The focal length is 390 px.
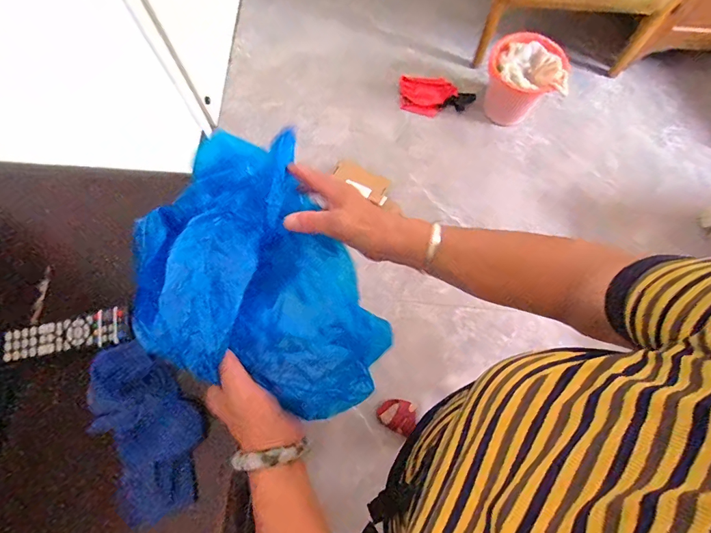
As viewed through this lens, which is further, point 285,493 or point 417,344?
point 417,344

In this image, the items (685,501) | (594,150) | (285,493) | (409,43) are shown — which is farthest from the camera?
(409,43)

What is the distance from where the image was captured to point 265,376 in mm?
346

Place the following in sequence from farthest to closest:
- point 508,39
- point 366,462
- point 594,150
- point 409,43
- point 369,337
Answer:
point 409,43 > point 594,150 > point 508,39 > point 366,462 > point 369,337

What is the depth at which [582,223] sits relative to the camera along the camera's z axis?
1.594m

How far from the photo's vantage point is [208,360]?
33.6cm

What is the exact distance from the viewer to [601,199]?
1.566 m

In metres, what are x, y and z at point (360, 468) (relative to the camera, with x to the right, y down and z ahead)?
(0.016, 0.642, 1.241)

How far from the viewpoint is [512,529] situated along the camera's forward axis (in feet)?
0.762

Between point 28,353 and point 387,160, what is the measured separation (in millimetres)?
1669

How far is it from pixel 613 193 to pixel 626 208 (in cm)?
7.5

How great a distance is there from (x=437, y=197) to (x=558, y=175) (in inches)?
20.34

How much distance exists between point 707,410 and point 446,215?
4.543ft

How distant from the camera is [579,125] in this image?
161.9 centimetres

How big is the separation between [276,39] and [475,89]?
3.680ft

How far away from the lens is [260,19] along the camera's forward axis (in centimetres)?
203.7

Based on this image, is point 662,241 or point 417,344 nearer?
point 417,344

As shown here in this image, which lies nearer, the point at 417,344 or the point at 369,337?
the point at 369,337

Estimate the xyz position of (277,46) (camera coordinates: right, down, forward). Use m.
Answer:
(-0.417, -1.178, 2.120)

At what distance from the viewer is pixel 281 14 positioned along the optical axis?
2047mm

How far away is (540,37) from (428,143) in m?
0.556

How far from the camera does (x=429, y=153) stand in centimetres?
181.9

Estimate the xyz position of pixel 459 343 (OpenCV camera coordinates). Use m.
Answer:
(0.377, 0.279, 1.427)
